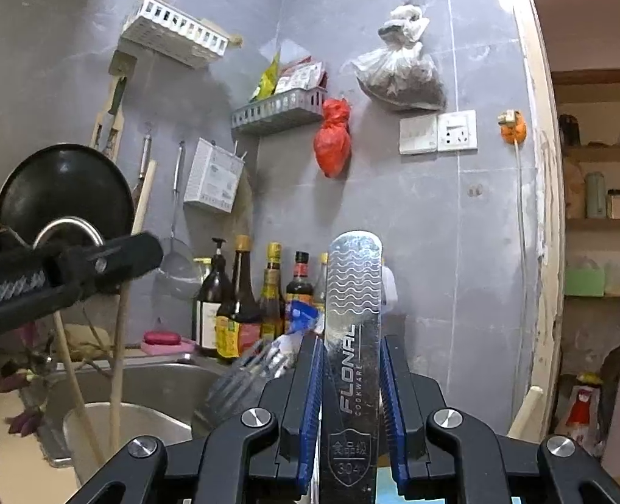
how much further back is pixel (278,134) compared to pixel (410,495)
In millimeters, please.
959 mm
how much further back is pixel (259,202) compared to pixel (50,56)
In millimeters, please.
467 mm
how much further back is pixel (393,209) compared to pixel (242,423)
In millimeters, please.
701 mm
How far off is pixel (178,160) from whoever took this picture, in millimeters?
864 mm
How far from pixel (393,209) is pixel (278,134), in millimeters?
438 mm
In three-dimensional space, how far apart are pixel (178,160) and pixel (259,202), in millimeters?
269 mm
